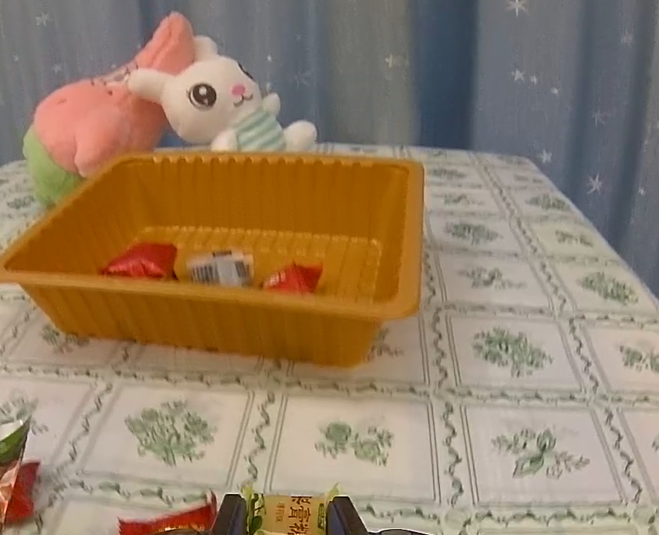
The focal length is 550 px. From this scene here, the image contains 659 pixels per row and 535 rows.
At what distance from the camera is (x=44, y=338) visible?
1.148 ft

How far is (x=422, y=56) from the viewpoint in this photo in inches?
28.01

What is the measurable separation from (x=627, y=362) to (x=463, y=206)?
10.16 inches

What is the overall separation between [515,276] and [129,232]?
1.052ft

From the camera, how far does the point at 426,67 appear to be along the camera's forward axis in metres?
0.737

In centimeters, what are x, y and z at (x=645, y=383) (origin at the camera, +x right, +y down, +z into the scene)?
(20.6, 6.5, 31.3)

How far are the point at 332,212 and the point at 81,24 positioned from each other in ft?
2.315

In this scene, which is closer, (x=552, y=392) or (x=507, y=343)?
(x=552, y=392)

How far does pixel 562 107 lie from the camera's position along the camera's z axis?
0.715m

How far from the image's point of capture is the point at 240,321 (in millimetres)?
306

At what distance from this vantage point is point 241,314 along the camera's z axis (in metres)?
0.301

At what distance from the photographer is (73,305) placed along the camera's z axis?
0.322 metres

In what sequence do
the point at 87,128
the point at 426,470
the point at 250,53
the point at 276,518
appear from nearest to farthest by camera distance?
the point at 276,518 → the point at 426,470 → the point at 87,128 → the point at 250,53

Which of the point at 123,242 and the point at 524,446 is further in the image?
the point at 123,242

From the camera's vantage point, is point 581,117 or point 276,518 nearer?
point 276,518

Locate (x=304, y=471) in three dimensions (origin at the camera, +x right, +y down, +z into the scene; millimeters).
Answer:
(-11, 97, 253)

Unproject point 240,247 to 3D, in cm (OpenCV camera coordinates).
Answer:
(-7.2, -1.7, 44.9)

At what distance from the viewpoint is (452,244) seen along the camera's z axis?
0.466 meters

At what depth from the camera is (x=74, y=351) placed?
13.28 inches

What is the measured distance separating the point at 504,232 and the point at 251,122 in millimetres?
272

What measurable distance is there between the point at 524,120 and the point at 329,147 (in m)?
0.281

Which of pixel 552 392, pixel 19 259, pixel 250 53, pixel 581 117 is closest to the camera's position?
pixel 552 392

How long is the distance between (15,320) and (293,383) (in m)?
0.223
